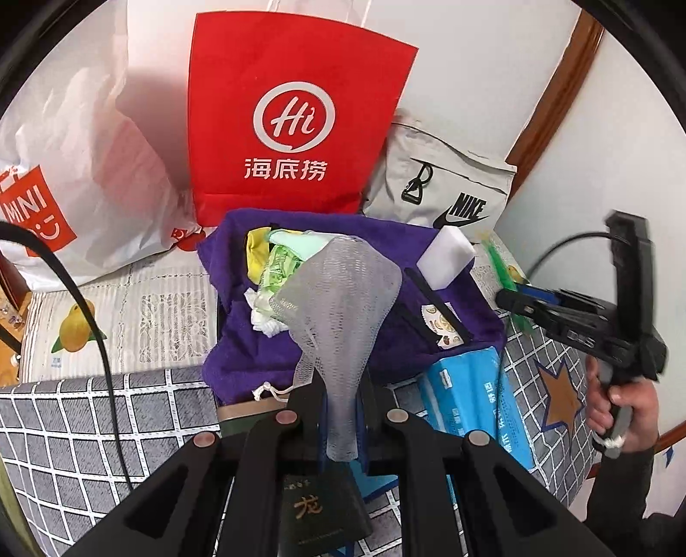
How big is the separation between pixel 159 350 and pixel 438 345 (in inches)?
12.18

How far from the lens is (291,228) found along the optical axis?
0.318 m

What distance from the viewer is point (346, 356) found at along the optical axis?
0.327ft

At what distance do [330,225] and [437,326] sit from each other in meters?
0.187

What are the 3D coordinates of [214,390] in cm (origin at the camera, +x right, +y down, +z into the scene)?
(-10.2, 8.7, 17.9)

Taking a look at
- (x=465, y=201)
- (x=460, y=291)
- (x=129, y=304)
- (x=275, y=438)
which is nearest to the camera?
(x=275, y=438)

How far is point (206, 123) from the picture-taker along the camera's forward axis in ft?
0.695

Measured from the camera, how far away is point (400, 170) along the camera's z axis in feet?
1.172

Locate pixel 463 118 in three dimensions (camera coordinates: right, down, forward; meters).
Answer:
(0.259, -0.350, 0.456)

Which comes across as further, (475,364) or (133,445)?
(475,364)

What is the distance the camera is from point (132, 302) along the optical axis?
22.2 cm

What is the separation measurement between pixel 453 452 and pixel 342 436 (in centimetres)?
5.0

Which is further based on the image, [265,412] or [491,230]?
[491,230]

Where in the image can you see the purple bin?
[451, 344]

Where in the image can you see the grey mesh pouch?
(339, 309)

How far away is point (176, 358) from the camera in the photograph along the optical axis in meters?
0.209

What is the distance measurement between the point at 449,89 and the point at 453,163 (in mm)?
195

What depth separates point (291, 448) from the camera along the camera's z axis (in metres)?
0.063

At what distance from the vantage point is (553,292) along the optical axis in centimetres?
20.5
